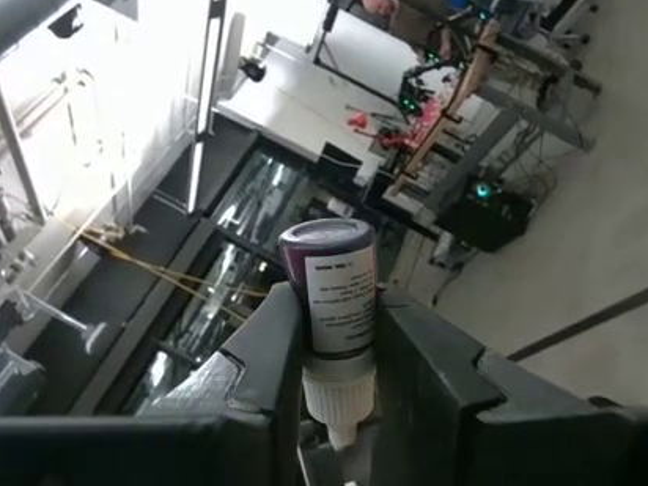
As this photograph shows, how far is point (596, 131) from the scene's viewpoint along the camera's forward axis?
10.445 ft

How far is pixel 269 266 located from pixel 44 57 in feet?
8.58

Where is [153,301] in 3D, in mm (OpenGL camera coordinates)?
(-1463, -494, -4322)

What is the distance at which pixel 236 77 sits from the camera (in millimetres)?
4901

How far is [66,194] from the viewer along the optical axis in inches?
142.80

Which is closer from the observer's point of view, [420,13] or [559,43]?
[420,13]

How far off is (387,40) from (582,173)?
1.78 metres

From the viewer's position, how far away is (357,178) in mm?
4211

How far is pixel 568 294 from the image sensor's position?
259.6 centimetres

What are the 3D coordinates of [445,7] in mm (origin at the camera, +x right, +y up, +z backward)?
(837, 1628, -3501)

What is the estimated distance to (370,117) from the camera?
4.03m

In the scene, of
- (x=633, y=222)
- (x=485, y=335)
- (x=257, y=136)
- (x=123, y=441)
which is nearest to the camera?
(x=123, y=441)

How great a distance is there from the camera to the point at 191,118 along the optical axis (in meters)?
4.56

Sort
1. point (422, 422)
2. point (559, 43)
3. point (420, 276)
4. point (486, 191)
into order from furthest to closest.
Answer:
point (420, 276) → point (559, 43) → point (486, 191) → point (422, 422)

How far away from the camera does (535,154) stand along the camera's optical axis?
3.58m

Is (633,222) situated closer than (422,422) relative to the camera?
No

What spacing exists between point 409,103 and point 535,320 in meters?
1.75

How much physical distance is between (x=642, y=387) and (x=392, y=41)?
2987 mm

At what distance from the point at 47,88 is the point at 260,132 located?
2.26 metres

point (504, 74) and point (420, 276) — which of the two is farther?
point (420, 276)

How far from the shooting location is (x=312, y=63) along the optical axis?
468.3 cm

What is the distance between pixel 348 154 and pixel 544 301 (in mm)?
1987

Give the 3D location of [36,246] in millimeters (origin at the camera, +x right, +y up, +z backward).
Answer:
(-2003, -21, -3454)
